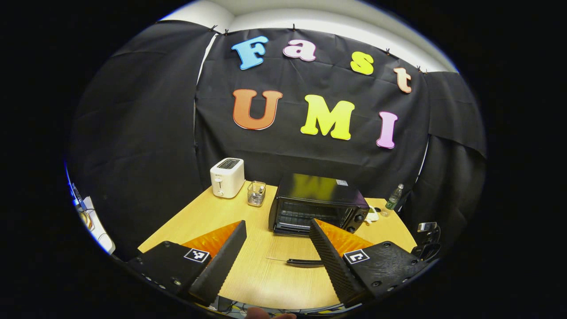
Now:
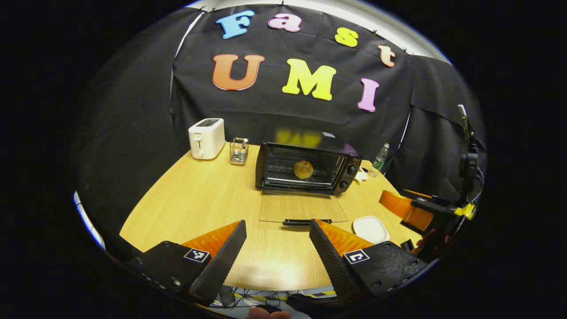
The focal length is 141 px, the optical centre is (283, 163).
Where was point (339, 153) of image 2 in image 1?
[347, 205]
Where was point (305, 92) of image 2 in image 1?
[324, 132]
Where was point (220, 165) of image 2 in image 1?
[238, 204]
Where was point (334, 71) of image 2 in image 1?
[352, 106]
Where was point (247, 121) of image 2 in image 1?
[266, 162]
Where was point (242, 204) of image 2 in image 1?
[254, 242]
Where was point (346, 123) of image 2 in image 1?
[364, 163]
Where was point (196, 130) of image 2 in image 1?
[218, 172]
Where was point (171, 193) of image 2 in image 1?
[191, 226]
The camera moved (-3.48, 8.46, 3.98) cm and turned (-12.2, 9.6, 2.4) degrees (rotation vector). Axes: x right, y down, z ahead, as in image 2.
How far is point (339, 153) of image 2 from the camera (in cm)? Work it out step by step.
In image 1: (347, 205)
Lens distortion: too large to triangulate
Depth ≈ 39.2 cm
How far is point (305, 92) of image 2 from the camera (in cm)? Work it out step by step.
In image 1: (324, 132)
Lens distortion: too large to triangulate
Depth ≈ 74.7 cm
